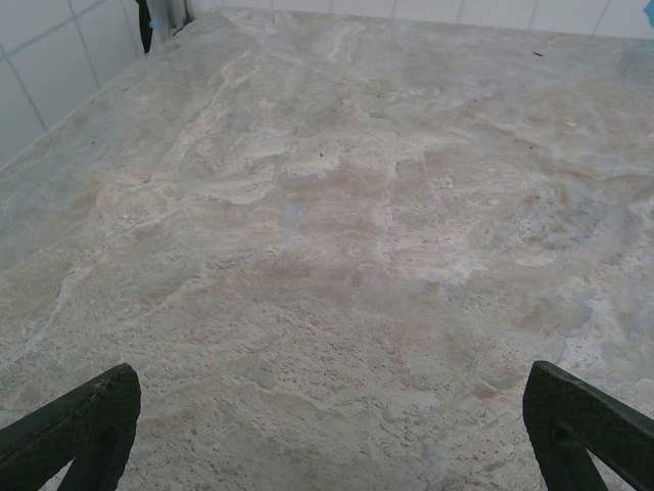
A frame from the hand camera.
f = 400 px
**Question:** how far is the spot at pixel [355, 78] from the spot at pixel [264, 279] in real life
**Answer:** 22.3 centimetres

**Question:** Depth estimate for the spot at pixel [264, 279], please.
**Answer:** 18.0 centimetres

**Question:** is the spot at pixel [168, 162] more distant from the lens than the spot at pixel [284, 353]
True or false?
**Answer:** true

**Question:** Work out how far the spot at pixel [58, 383] is from the spot at pixel [284, 353].
**Answer:** 8.3 centimetres

**Question:** What's the z-distance of the spot at pixel [544, 163] from the camera?
**Answer:** 25.0 centimetres

